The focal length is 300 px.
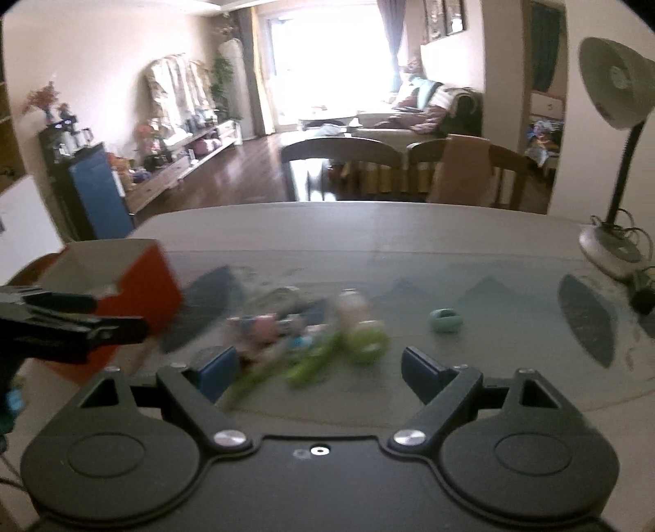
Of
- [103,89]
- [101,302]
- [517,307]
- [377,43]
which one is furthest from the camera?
[377,43]

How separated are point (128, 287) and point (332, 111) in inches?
146.13

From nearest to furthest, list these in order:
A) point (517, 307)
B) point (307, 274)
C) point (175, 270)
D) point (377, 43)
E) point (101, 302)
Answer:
point (101, 302)
point (517, 307)
point (307, 274)
point (175, 270)
point (377, 43)

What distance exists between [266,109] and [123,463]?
5218 mm

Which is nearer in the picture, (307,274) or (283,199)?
(307,274)

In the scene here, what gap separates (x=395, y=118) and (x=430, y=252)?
1773mm

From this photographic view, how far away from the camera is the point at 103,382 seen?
72 mm

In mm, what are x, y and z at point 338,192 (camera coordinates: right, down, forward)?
(139, -746, 2492)

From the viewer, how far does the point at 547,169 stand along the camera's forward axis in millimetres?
2466

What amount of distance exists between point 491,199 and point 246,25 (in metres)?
4.714

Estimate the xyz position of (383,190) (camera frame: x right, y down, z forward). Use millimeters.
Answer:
(375, -553, 1779)

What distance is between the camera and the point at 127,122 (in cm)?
238.1

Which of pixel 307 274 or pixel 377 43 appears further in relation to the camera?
pixel 377 43

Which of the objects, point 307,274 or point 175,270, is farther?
point 175,270

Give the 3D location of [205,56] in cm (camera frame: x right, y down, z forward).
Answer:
(-170.8, -330.4, 333.9)

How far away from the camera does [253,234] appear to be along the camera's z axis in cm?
56.8

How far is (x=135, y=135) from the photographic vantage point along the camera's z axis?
2532 mm

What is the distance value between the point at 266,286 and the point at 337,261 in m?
0.116

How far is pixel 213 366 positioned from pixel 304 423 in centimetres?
20.7

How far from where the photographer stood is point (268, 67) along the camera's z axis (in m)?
3.988

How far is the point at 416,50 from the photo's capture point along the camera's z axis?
3422mm

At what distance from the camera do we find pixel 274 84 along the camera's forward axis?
13.806ft

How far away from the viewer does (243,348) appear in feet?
1.181
